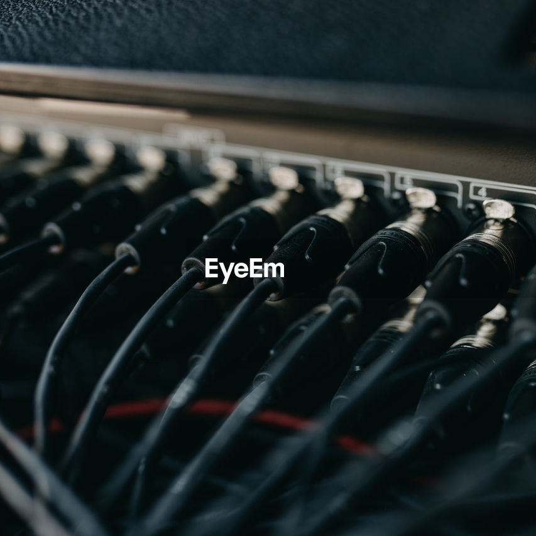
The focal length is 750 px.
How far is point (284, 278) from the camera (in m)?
0.250
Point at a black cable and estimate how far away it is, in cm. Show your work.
Position in the image: (237, 423)
Edge pixels: (139, 533), (344, 300)
Span in the image = √((344 - 139)² + (533 - 300)²) = 310 px
Actual span ≈ 9.0 cm
Depth = focal length · actual span / span in the image = 750 · 9.0 / 310 = 21.8 cm
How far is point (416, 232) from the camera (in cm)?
25.9
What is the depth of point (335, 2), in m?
0.226
